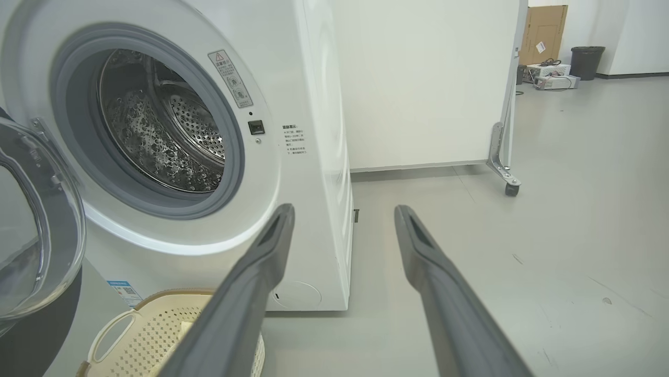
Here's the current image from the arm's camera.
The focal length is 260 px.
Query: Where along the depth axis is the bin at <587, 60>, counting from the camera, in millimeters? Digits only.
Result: 2152
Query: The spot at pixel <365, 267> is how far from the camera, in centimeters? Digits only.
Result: 69.5
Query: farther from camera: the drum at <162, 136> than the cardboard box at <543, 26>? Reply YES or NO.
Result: NO
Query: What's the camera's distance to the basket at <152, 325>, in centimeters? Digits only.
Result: 51.6
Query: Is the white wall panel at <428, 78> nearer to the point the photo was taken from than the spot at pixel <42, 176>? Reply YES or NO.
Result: NO
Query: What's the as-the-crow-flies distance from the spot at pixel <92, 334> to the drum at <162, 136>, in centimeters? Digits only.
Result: 51.3
